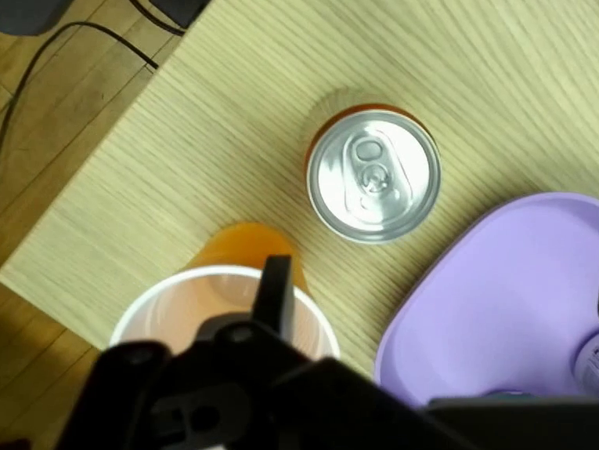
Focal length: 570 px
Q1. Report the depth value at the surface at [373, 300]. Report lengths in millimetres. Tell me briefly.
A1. The surface at [373, 300] is at a depth of 355 millimetres.

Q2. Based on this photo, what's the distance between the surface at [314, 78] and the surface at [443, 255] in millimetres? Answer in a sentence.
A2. The estimated distance from the surface at [443, 255] to the surface at [314, 78] is 125 millimetres.

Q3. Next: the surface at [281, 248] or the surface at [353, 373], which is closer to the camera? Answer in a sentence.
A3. Between the surface at [281, 248] and the surface at [353, 373], the lens is nearest to the surface at [353, 373].

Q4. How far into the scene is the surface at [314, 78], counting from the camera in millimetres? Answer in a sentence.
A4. The camera sees the surface at [314, 78] at a depth of 318 millimetres.

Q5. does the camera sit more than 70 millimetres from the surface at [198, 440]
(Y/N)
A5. Y

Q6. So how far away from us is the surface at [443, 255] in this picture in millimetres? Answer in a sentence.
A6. Along the camera's viewing axis, the surface at [443, 255] is 328 millimetres out.

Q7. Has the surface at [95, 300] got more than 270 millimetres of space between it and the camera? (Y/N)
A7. Y

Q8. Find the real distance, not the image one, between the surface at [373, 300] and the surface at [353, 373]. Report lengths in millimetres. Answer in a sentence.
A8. The surface at [373, 300] and the surface at [353, 373] are 263 millimetres apart.

